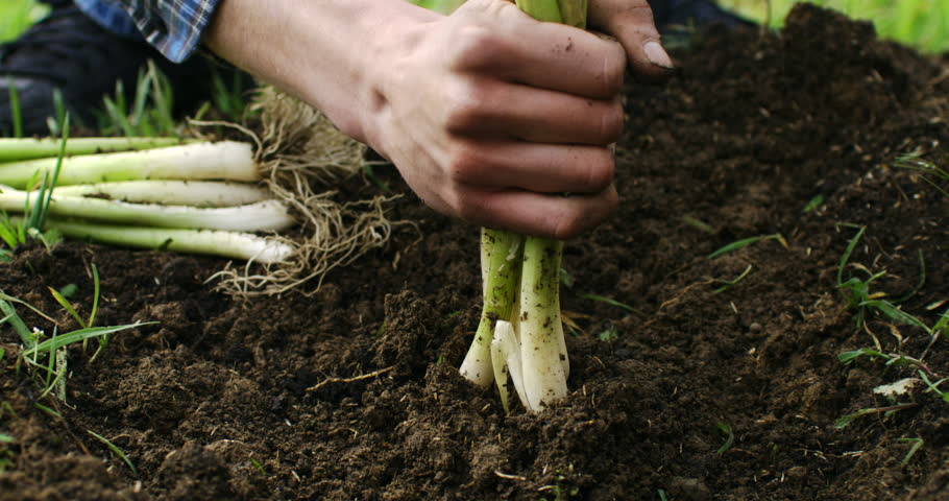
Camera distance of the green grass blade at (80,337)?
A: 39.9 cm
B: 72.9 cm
A

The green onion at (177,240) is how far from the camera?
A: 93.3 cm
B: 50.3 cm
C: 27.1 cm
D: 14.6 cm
B

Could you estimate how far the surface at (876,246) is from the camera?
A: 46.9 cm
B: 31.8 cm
A

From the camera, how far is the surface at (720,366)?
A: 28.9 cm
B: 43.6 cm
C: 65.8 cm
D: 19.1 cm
B

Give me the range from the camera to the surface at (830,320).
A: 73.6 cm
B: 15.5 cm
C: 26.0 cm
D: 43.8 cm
D

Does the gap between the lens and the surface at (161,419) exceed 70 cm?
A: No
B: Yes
A

